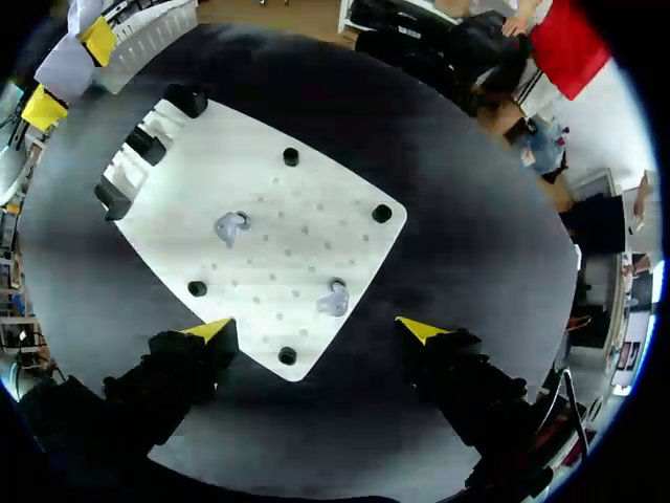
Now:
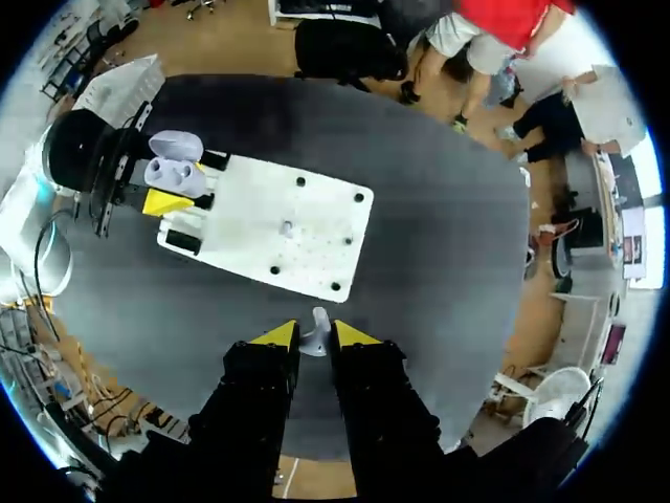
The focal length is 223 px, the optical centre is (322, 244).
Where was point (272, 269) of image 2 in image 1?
[191, 285]
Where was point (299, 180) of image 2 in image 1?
[289, 153]
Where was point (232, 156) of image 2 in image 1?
[213, 103]
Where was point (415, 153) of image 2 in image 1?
[476, 176]
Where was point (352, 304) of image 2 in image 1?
[311, 385]
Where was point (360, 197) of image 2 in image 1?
[385, 213]
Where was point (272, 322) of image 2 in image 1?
hidden
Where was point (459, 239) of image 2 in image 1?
[503, 320]
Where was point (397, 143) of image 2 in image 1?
[455, 153]
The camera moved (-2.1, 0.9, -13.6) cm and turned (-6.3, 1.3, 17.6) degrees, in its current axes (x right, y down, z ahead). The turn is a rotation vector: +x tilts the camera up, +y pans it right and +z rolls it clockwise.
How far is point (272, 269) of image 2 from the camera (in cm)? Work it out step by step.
Match in image 1: (191, 285)
Lens distortion: too large to triangulate
Depth by eye ≈ 27.5 cm
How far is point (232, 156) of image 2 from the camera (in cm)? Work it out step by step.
Match in image 1: (213, 103)
Lens distortion: too large to triangulate
Depth by eye ≈ 29.0 cm
